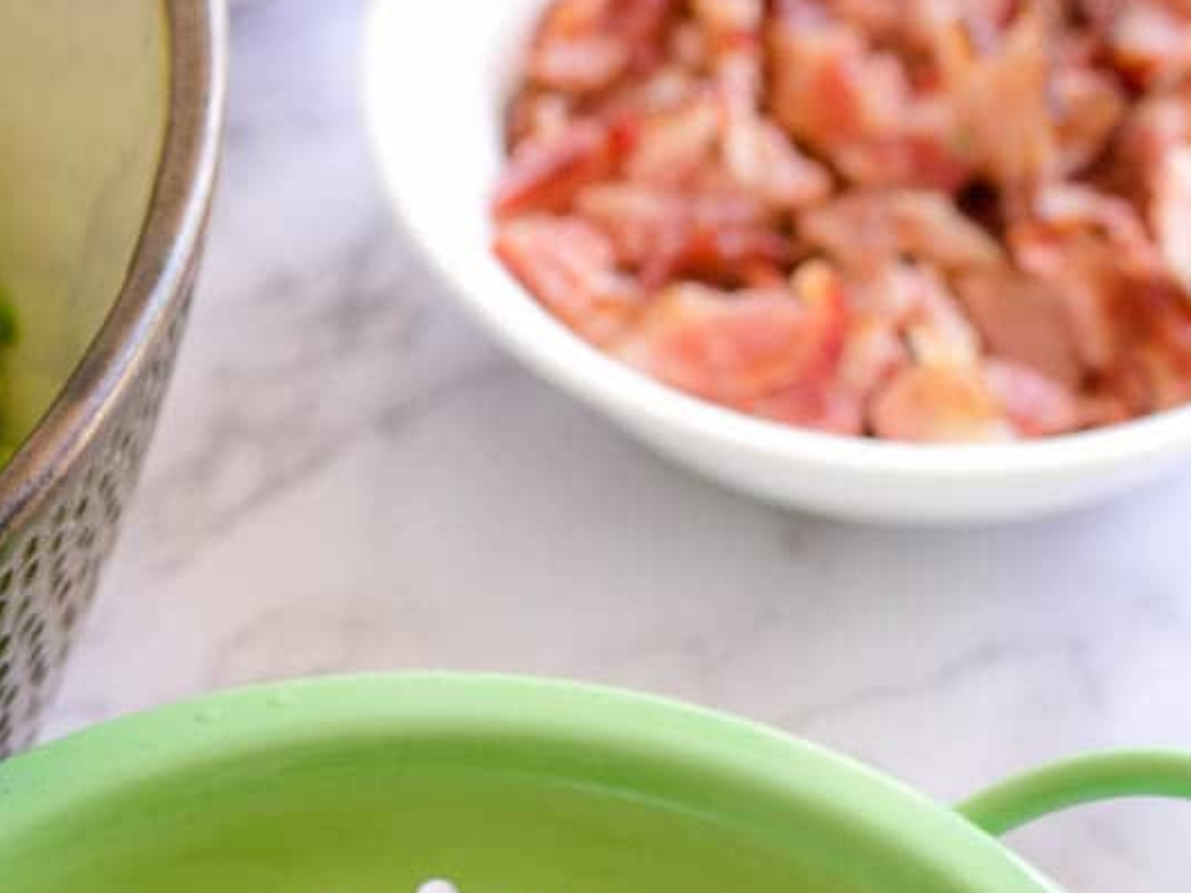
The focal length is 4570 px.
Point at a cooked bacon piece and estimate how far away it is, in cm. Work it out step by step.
Position in the image: (750, 343)
Edge pixels: (623, 350), (844, 337)
Size in the image = sqrt((844 - 623)^2 + (350 - 337)^2) = 221 px
Real size ≈ 2.7 cm
Depth = focal length * real size / size in the image = 4570 * 2.7 / 221 = 55.8 cm
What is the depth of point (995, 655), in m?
0.546
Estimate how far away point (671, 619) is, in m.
0.551
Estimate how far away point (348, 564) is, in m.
0.558
